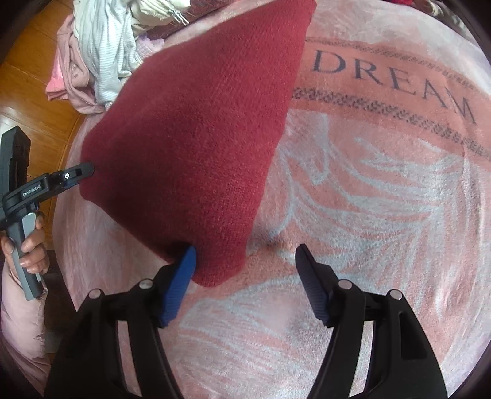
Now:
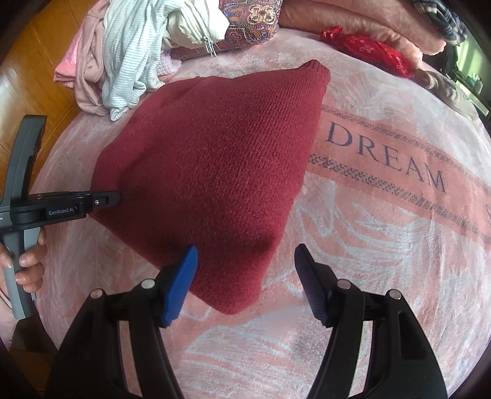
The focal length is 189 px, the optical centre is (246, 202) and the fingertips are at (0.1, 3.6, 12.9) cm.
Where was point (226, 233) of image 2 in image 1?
[189, 204]
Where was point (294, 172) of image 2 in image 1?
[269, 118]
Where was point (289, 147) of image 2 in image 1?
[261, 89]
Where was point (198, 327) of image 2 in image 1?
[189, 299]
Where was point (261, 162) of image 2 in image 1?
[221, 114]
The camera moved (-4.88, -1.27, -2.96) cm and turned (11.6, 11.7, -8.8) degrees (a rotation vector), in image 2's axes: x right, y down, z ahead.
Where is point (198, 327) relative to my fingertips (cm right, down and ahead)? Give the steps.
Same point in image 1: (189, 299)
Lens distortion: large, but it has little effect on this depth
Without the rotation = (189, 299) rotated by (-11.6, -11.7, 8.8) degrees = (109, 352)
Shift in x = 109 - 198 = -89 px
Pixels from centre = 109 - 246 = -137 px
Depth = (focal length × move right - pixels from centre × move ahead) / shift = (189 × (-4.88) - (-137) × (-2.96)) / (-89) = (-922.32 - 405.52) / (-89) = -1327.84 / (-89) = 14.9 cm
Right of the camera ≈ -4.6 cm
Down from the camera ≈ 12.1 cm
From the fingertips = (right, down, depth) - fingertips = (-4.6, 12.1, 14.9) - (0.1, 3.6, 12.9) = (-4.7, 8.5, 2.0) cm
Between the fingers? no
